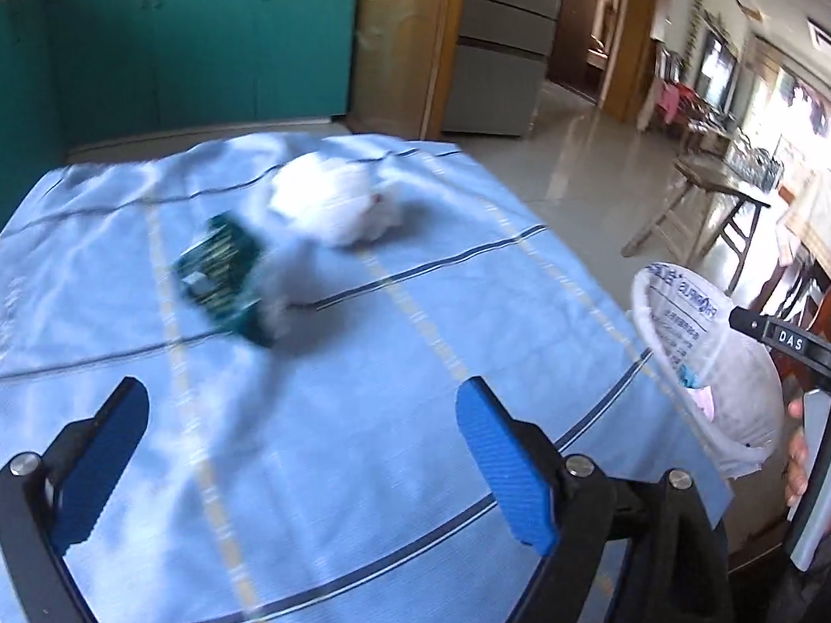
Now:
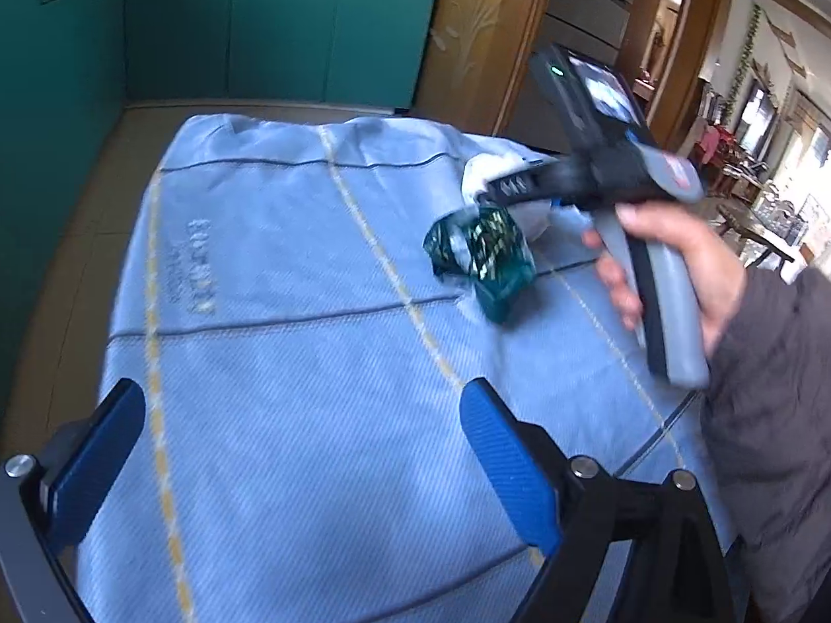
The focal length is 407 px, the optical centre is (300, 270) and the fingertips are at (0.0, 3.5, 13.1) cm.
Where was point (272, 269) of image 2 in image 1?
[59, 320]
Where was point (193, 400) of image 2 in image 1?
out of view
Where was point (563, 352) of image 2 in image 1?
[363, 383]
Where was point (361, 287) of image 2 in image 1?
[133, 329]
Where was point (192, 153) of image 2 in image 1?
[28, 214]
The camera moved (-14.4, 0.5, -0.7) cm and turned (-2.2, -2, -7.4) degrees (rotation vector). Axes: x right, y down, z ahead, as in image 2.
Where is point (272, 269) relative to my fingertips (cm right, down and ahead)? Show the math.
Same point in image 1: (59, 320)
Lens distortion: too large to triangulate
Estimated depth ≈ 26.0 cm
Right of the camera = (x - centre x) × depth / focal length = (272 - 300) × 26.0 / 407 = -1.8 cm
Down from the camera = (y - centre y) × depth / focal length = (269 - 270) × 26.0 / 407 = -0.1 cm
Offset = (right, down, depth) - fingertips = (-1.8, -0.1, 26.0) - (0.0, 3.5, 13.1) = (-1.8, -3.6, 12.9) cm
Between the fingers? no
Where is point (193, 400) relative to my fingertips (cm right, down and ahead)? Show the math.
Same point in image 1: out of view, so can't triangulate
Estimated depth ≈ 18.6 cm
Right of the camera ≈ -5.2 cm
Down from the camera ≈ 6.3 cm
Offset = (right, down, depth) - fingertips = (-5.2, 6.3, 18.6) - (0.0, 3.5, 13.1) = (-5.2, 2.8, 5.5) cm
Between the fingers? no
